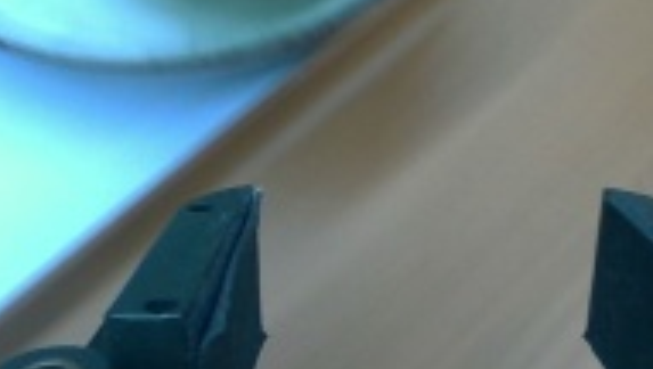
> Please tell me the depth of the spot at pixel [15, 261] as seen from the camera. (in centimeters)
Roughly 19 centimeters
> Camera distance of the spot at pixel [613, 346] (centimeters)?
Roughly 10 centimeters
> From where this photo was taken, how far away is the spot at pixel [152, 148] (centimeters)?
Roughly 20 centimeters
> Let me know the depth of the spot at pixel [476, 295]. (in centimeters)
Roughly 18 centimeters
> what depth is the spot at pixel [528, 52] at
(in centimeters)
Roughly 21 centimeters
> Estimate how far from the lens the spot at pixel [548, 254] is. (in centimeters)
Roughly 19 centimeters
> From the viewpoint of this shot, is the spot at pixel [271, 169] under 30 centimeters away?
Yes
